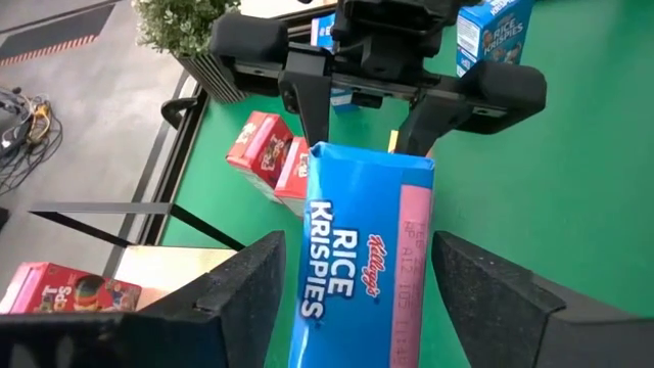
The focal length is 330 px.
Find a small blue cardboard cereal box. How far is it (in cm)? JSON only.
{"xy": [492, 21], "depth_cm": 35.7}
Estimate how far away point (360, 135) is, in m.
0.49
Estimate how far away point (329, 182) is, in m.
0.10
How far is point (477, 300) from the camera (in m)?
0.08
